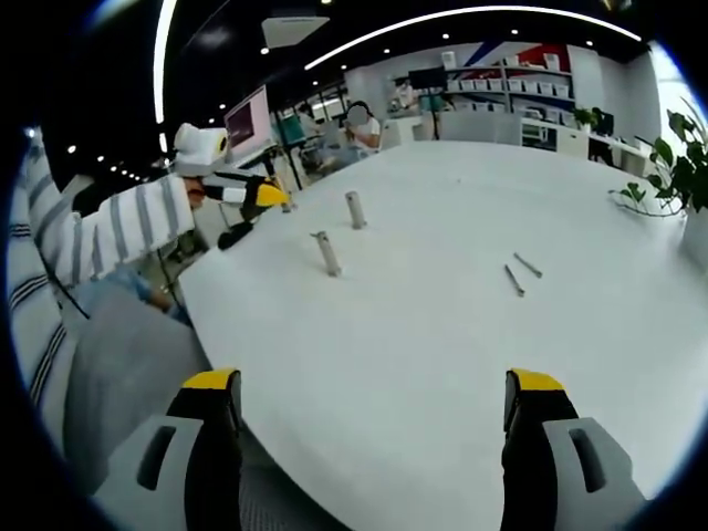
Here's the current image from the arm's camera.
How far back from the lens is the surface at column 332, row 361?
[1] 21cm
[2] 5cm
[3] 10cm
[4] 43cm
[1] 21cm
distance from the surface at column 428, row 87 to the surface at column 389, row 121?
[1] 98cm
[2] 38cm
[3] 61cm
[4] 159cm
[1] 98cm
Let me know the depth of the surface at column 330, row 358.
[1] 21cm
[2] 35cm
[1] 21cm
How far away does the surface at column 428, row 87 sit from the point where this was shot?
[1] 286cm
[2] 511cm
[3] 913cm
[1] 286cm
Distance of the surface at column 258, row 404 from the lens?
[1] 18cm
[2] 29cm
[1] 18cm
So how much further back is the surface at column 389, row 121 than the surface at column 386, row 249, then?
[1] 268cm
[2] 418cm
[1] 268cm
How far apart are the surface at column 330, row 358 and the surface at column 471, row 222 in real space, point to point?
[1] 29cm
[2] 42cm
[1] 29cm
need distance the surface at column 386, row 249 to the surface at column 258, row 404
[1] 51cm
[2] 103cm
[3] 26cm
[3] 26cm
